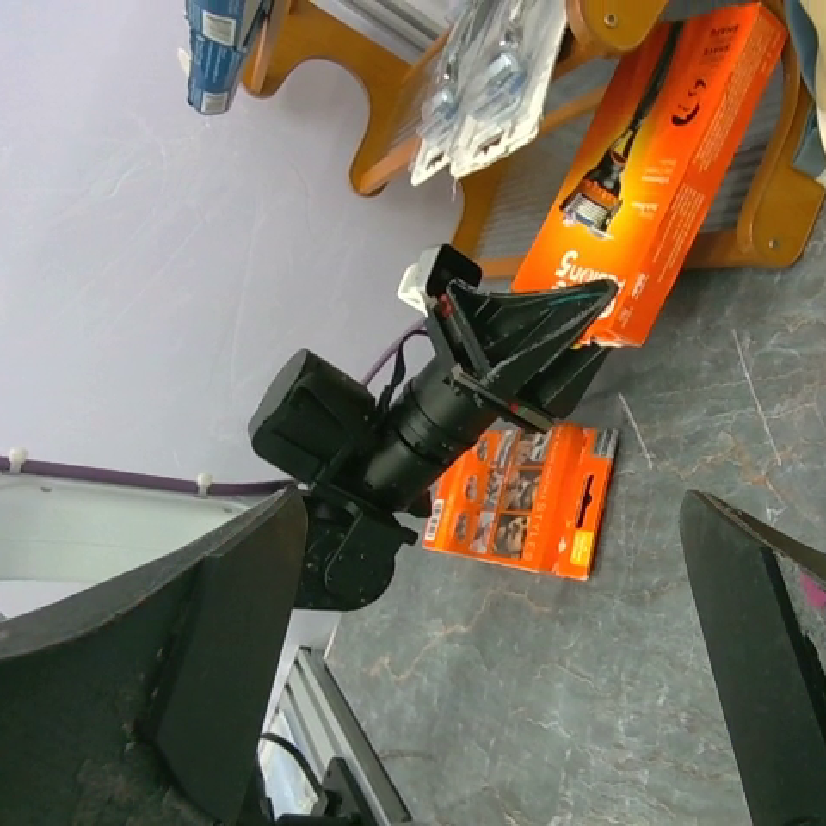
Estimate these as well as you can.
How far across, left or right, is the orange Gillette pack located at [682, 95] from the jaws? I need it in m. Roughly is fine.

0.10 metres to the right.

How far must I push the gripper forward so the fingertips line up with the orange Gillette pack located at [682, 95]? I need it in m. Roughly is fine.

0.27 metres.

